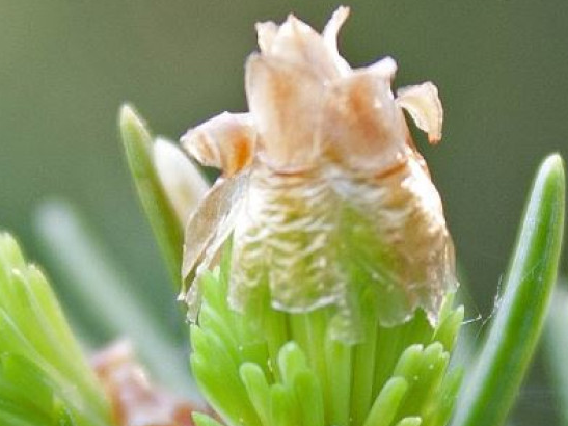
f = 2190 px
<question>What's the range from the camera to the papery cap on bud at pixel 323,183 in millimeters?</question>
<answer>The papery cap on bud at pixel 323,183 has a depth from the camera of 77 millimeters.</answer>
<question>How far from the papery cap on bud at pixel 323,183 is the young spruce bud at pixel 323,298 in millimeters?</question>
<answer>The 3D distance between the young spruce bud at pixel 323,298 and the papery cap on bud at pixel 323,183 comes to 4 millimeters.</answer>
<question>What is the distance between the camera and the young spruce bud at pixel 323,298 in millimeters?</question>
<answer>The image puts the young spruce bud at pixel 323,298 at a depth of 78 millimeters.</answer>
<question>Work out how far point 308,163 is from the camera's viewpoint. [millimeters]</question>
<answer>In this image, the depth of point 308,163 is roughly 77 millimeters.</answer>
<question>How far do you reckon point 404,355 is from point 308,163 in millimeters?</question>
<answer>The 3D distance between point 404,355 and point 308,163 comes to 8 millimeters.</answer>
